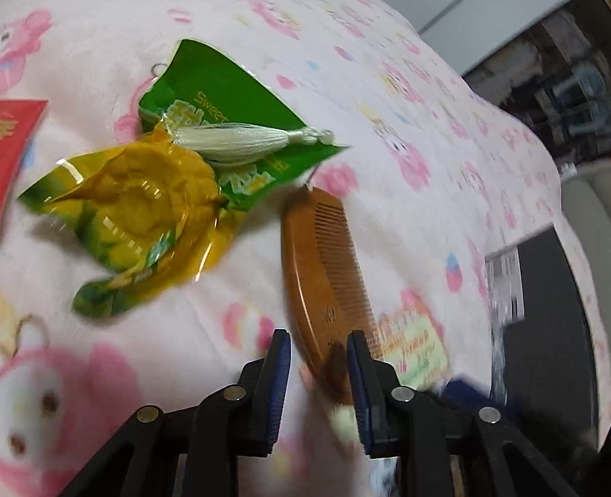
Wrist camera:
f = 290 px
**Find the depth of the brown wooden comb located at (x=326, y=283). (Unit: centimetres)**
12.9

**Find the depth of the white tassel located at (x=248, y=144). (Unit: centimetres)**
10.6

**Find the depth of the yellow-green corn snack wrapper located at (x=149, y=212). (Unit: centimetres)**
9.4

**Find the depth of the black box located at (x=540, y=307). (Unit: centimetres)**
21.3

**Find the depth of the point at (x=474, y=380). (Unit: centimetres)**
19.0

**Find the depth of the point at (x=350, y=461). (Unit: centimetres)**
10.9

